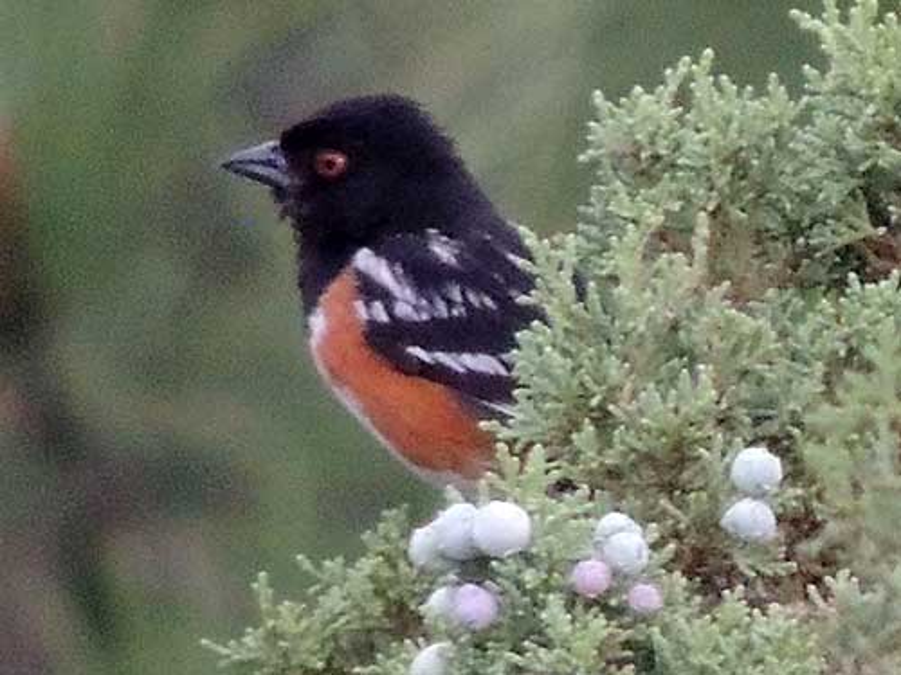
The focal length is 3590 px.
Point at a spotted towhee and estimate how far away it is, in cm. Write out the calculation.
Position in the image: (400, 276)
Endpoints: (336, 103), (473, 477)
Size in pixels = √((473 - 336)² + (477 - 103)²) = 398 px
True size ≈ 7.3 cm
Depth = focal length · true size / size in pixels = 3590 · 7.3 / 398 = 65.8 cm
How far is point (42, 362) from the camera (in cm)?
51.2
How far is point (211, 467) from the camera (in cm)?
52.8
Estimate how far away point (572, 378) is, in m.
0.42
